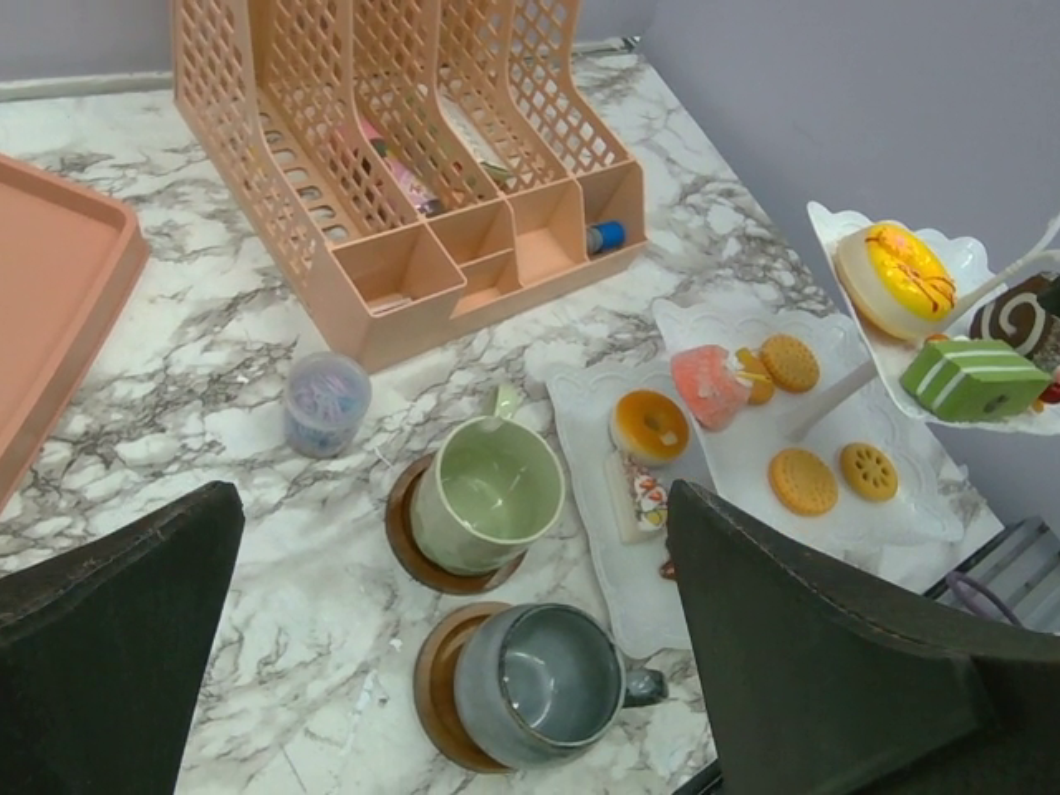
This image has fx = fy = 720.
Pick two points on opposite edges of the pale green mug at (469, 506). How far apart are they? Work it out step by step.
Real size ≈ 11.0 cm
Edges: (421, 550), (544, 441)
Size in the image = sqrt((544 - 421)^2 + (550 - 441)^2) = 164 px
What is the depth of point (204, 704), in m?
0.427
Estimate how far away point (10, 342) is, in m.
0.474
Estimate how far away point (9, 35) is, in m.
0.559
